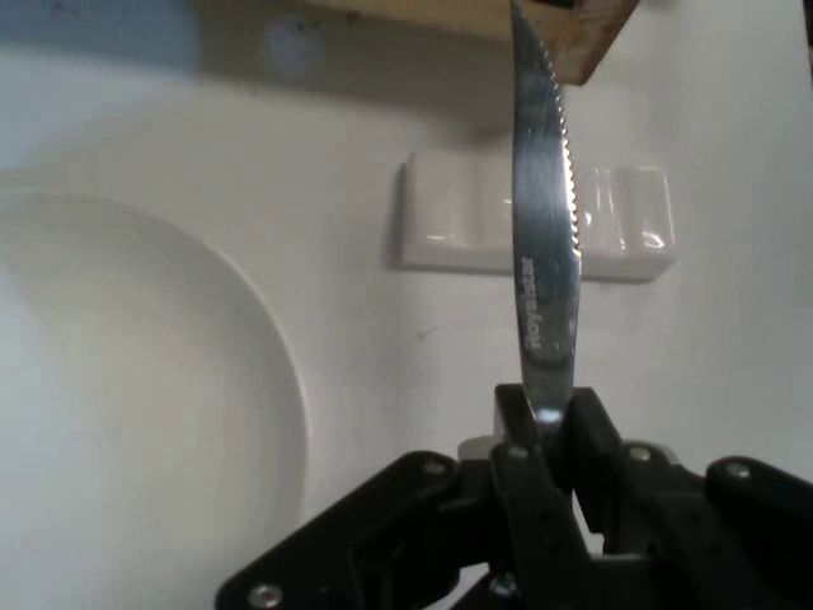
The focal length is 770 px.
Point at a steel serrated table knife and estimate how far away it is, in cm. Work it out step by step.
Position in the image: (546, 242)
Edges: (514, 232), (576, 231)
Size in the image = √((576 − 514)² + (232 − 231)²) = 62 px
Real size ≈ 1.4 cm
Depth = focal length × real size ÷ size in the image = 770 × 1.4 ÷ 62 = 17.4 cm
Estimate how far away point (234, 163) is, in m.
0.300
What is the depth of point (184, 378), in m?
0.272
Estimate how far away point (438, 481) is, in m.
0.131
